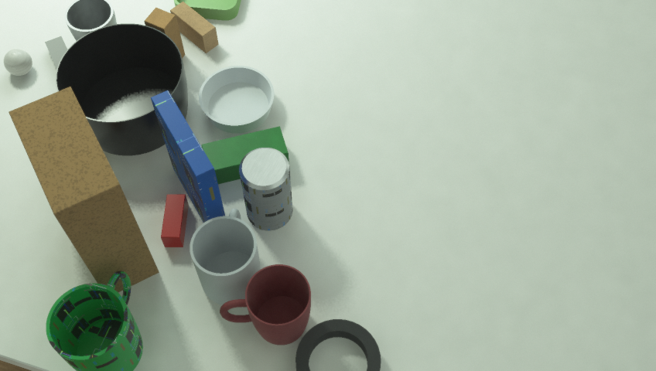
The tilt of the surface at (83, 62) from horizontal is 87 deg.
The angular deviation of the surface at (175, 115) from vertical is 90 deg.
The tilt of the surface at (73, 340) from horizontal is 86 deg.
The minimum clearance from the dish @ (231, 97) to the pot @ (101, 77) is 1.7 cm.
